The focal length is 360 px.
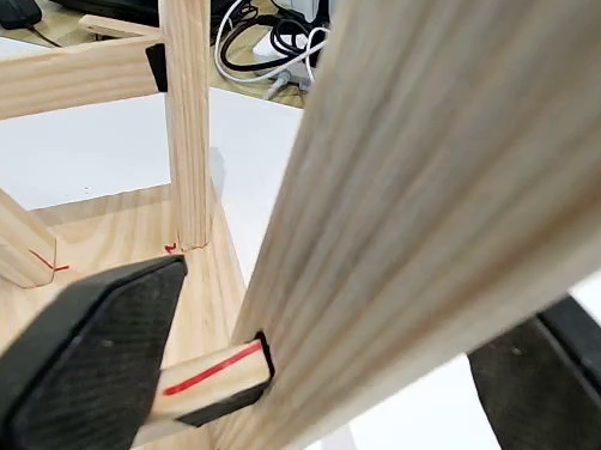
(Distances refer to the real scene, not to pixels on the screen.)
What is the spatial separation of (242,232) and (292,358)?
6.78 inches

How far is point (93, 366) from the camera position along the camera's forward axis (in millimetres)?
62

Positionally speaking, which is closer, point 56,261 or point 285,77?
point 56,261

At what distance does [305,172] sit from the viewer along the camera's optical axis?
67mm

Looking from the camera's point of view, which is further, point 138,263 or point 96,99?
point 96,99

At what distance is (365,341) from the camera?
0.059 meters

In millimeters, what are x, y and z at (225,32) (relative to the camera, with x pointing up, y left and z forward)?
(221, 85, 436)

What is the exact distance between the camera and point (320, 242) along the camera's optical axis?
0.215 feet

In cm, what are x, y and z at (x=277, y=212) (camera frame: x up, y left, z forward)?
(0.3, 0.5, 8.0)

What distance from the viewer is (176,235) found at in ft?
0.791

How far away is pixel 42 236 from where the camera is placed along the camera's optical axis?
0.224m

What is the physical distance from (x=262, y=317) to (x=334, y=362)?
0.031 meters

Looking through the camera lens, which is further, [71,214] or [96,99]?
[71,214]

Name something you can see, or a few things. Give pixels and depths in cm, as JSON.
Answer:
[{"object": "crossbar", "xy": [202, 385], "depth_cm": 8.3}]

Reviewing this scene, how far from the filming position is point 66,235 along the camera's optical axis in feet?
0.803

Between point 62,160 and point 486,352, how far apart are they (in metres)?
0.314

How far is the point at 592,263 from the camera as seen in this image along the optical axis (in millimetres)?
37
